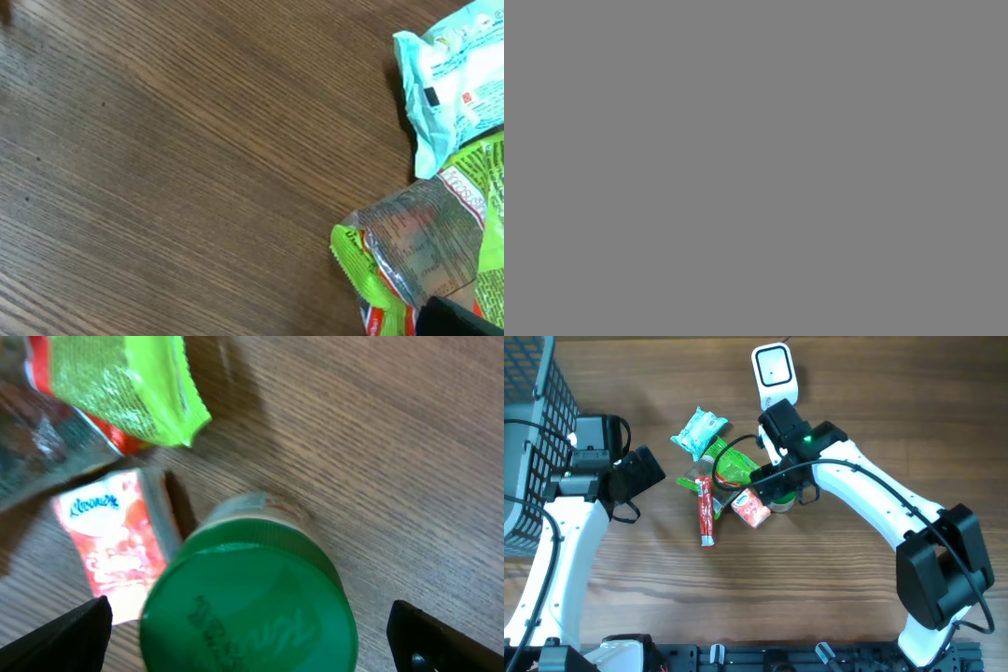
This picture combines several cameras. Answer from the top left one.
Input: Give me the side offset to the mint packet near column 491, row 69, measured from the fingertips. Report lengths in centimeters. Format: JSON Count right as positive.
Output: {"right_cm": 15.5}
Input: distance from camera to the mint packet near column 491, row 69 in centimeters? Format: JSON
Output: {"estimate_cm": 23.0}
